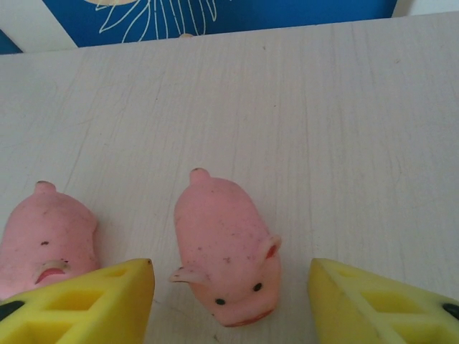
How much do I need to move up or down, in my own frame, to center the gripper on the gripped piglet at pixel (228,249) (inches)? Answer in a sentence.
The TCP, moving up or down in the tool frame to center on the gripped piglet at pixel (228,249), needs to go 0.8in up.

